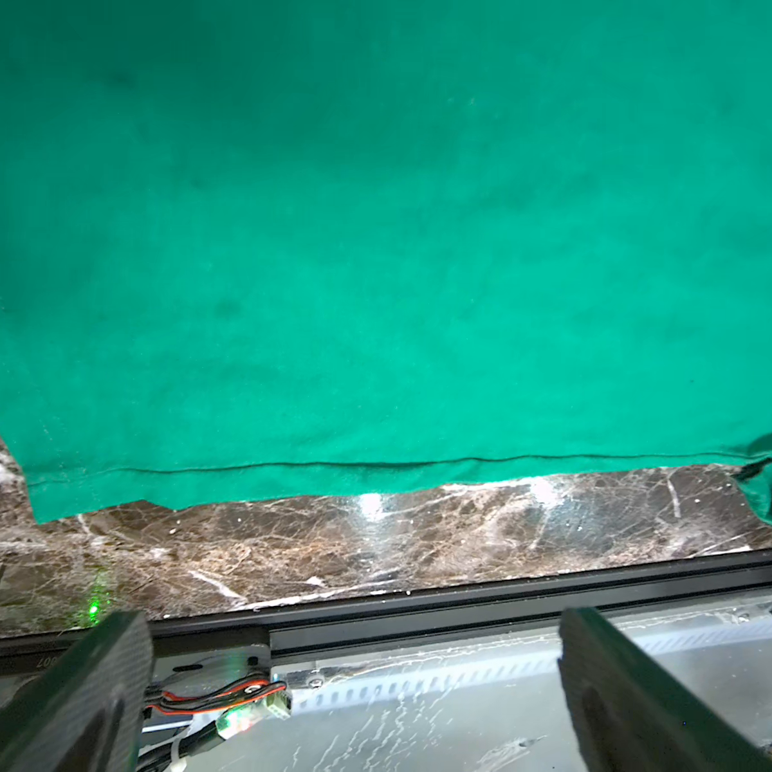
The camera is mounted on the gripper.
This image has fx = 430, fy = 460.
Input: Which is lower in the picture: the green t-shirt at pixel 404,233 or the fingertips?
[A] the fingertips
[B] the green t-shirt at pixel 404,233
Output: A
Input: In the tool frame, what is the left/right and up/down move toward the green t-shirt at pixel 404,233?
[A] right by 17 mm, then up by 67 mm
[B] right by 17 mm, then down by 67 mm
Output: A
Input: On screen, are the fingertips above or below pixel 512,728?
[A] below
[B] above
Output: B
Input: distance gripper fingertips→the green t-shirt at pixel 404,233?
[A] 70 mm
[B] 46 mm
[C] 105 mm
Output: C
